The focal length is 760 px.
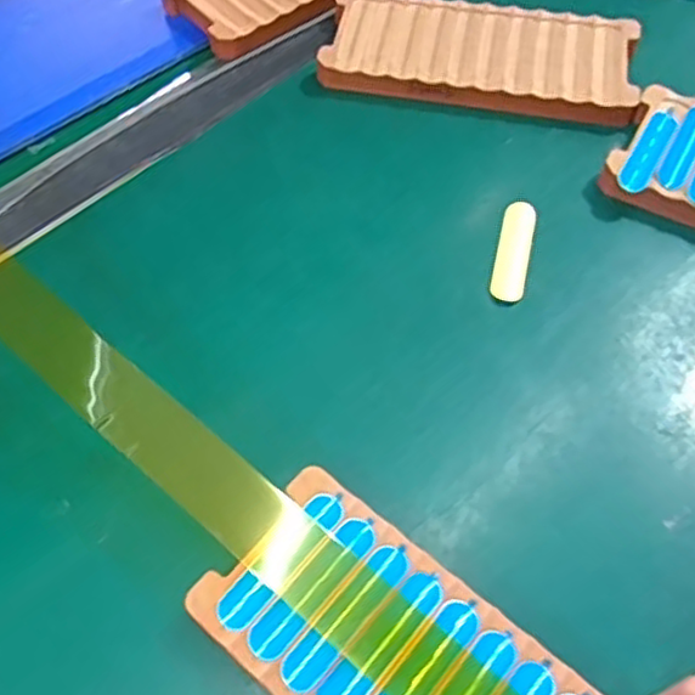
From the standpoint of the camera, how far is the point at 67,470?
1.022 feet

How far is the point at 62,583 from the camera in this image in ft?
0.945

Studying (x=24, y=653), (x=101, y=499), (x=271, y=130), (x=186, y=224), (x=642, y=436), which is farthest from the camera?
(x=271, y=130)

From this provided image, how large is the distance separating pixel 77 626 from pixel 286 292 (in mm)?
172

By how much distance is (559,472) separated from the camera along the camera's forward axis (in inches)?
12.68

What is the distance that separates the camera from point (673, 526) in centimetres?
31.2

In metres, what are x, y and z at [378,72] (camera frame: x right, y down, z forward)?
(0.017, -0.155, 0.435)

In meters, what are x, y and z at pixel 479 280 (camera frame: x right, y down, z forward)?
(0.063, -0.032, 0.375)

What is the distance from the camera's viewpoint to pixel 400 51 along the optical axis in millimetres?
444

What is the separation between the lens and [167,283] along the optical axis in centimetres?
36.4

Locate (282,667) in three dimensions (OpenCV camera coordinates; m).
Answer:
(-0.023, 0.112, 0.263)

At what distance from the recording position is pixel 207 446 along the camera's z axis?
290 millimetres

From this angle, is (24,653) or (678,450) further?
(678,450)

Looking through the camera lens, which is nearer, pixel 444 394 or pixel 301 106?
pixel 444 394

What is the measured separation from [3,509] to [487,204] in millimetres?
276

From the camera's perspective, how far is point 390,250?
1.248 ft

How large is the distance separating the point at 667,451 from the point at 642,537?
43 millimetres

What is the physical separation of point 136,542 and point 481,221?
9.10 inches

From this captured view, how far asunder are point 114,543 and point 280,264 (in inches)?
6.05

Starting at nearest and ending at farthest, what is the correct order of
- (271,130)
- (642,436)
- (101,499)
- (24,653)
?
(24,653), (101,499), (642,436), (271,130)

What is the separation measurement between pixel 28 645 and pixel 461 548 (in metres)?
0.170

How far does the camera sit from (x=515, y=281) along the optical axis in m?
0.373

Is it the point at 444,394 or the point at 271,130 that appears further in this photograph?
the point at 271,130
